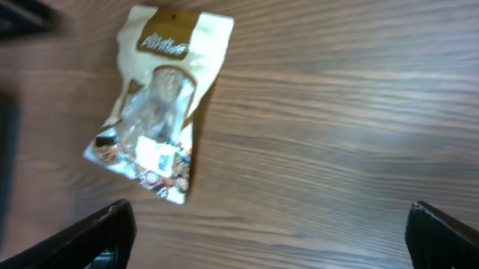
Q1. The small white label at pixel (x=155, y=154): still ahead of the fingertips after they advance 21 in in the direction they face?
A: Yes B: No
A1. B

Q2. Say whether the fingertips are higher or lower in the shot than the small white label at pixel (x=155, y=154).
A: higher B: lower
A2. B

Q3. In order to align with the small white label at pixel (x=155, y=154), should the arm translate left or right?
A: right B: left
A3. B

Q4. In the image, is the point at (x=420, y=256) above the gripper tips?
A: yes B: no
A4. B

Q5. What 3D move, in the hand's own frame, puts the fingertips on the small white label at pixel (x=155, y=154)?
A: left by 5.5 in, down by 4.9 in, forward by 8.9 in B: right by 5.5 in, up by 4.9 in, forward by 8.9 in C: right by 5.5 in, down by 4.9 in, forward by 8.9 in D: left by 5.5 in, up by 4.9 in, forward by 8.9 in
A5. A

